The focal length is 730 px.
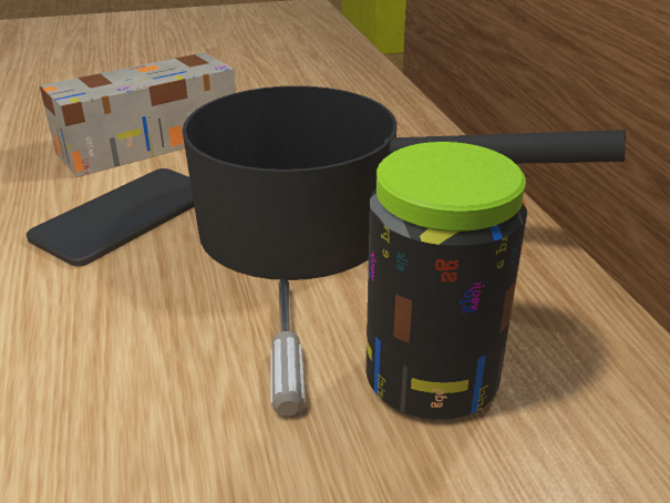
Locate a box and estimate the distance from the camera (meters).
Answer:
(131,110), 0.712 meters

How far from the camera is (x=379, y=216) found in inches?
15.24

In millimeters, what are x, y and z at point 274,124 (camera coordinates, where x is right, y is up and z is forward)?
(-55, 116, 665)

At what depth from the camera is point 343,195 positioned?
53.3cm

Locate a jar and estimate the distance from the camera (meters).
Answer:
(442, 276), 0.376 meters

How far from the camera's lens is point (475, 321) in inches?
15.52

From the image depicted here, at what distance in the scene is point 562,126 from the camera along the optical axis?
2.921ft

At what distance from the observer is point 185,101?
741mm

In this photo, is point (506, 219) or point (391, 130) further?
point (391, 130)

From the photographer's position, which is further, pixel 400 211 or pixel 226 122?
pixel 226 122

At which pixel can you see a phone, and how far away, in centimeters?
[114,217], 62.9 centimeters

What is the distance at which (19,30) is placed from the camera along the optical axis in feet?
3.695

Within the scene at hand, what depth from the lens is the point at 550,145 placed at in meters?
0.505

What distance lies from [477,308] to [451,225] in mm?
55

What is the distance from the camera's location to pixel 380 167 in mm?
394

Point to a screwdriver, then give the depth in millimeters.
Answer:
(286, 361), 456 millimeters

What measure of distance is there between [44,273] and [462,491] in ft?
1.198

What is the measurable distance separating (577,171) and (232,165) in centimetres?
50.9

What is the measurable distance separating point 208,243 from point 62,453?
0.698ft

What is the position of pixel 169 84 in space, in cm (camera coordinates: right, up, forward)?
(-16.3, 16.5, 72.4)
